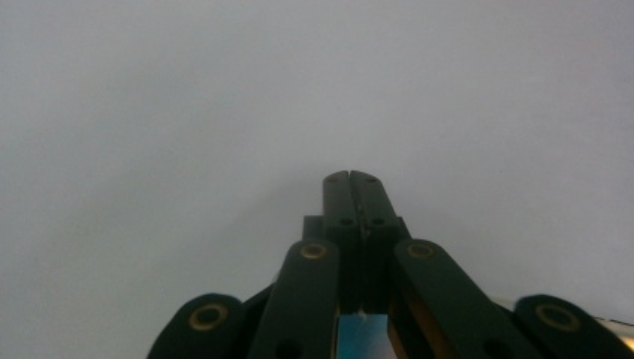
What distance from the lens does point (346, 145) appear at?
122 mm

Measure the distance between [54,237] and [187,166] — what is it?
0.047 m

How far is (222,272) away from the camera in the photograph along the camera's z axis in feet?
0.341

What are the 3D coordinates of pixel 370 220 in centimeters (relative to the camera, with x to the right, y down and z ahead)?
(1.3, 1.0, 7.8)

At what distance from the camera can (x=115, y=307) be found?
0.099 metres

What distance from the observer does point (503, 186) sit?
0.120 metres

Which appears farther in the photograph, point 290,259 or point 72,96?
point 72,96

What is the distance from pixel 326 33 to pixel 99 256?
0.394 ft

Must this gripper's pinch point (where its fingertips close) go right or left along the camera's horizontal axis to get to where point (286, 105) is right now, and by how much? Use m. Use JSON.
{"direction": "left", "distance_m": 0.022}

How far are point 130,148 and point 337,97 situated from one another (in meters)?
0.079

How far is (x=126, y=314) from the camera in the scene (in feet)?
0.323

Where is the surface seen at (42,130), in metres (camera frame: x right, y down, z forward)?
(-0.100, -0.018, 0.117)

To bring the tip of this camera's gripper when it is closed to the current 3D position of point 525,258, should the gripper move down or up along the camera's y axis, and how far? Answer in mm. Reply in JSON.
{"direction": "down", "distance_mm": 20}

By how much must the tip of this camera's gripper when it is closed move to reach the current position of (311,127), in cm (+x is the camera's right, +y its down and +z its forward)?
(-1.2, -2.7, 1.0)

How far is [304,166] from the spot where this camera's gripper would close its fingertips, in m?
0.019

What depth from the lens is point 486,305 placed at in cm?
5.4

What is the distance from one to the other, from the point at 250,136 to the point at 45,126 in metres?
0.074

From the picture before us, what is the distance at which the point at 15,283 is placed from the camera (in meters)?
0.100

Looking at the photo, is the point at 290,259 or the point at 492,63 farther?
the point at 492,63

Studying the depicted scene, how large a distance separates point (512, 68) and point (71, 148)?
0.177m

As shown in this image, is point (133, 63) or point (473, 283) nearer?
point (473, 283)

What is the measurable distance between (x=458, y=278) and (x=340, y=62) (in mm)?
101

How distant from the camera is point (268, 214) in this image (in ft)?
0.365

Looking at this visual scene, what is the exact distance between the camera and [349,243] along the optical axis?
0.076 meters

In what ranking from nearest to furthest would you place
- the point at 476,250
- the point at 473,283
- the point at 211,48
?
the point at 473,283 → the point at 476,250 → the point at 211,48

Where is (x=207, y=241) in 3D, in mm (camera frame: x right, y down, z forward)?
(-37, 20, 107)

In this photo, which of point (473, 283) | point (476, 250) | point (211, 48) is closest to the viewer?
point (473, 283)
